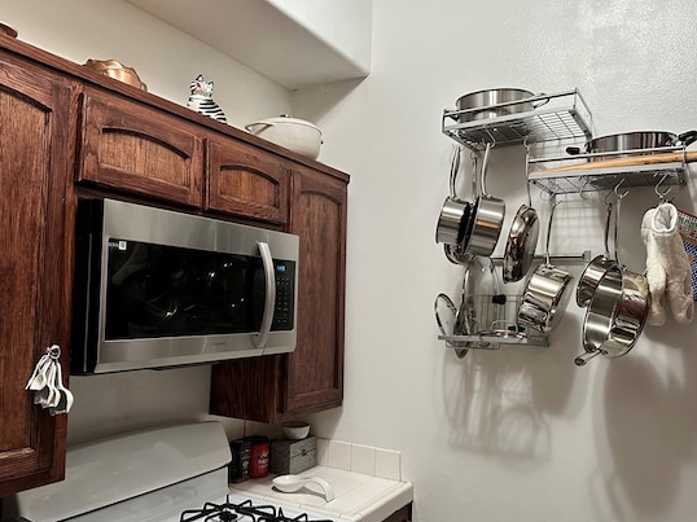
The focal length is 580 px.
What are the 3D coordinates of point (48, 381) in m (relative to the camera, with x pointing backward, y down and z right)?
(-1.17, 0.25, -0.61)

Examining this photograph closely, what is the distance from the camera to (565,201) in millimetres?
1884

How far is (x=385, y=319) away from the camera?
218 cm

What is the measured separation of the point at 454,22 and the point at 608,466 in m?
1.58

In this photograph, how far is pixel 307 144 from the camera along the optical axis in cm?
204

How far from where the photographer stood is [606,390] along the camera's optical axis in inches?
70.5

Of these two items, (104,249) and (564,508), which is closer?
(104,249)

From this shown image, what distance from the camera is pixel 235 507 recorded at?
1724 millimetres

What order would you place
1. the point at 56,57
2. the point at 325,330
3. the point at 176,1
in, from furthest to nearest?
the point at 325,330 → the point at 176,1 → the point at 56,57

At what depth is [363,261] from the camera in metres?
2.24

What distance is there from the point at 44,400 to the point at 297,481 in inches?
38.0

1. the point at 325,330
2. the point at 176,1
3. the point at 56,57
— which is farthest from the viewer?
the point at 325,330

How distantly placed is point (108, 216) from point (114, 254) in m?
0.08

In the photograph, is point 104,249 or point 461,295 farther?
point 461,295

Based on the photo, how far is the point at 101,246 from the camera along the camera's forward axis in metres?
1.26

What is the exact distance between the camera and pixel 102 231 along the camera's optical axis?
126 cm

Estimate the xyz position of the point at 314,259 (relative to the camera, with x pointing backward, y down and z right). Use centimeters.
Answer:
(-206, 0, -12)

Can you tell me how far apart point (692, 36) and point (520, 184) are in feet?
2.07

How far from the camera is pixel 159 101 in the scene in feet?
4.89

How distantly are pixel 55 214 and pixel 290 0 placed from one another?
1042 millimetres

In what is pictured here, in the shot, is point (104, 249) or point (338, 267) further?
point (338, 267)

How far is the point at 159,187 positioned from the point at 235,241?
0.25 m

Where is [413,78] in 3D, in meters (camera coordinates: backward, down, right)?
(-2.19, -0.68, 0.24)
